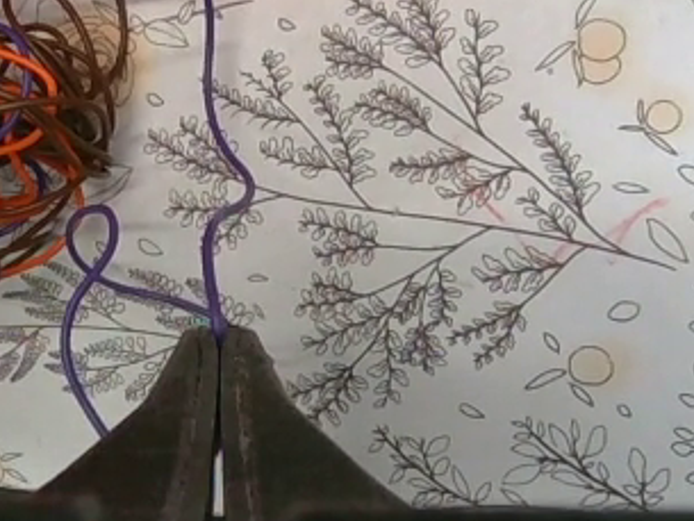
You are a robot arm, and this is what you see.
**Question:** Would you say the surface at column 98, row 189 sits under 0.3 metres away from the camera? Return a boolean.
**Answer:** true

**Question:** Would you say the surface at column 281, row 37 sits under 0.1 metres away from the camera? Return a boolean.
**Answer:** false

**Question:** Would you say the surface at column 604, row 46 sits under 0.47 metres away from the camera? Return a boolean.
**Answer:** true

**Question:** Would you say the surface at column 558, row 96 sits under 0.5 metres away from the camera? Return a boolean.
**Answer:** true

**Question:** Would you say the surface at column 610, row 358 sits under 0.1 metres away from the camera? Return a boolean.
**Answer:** false

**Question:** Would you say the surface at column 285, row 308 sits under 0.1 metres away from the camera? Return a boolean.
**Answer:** false

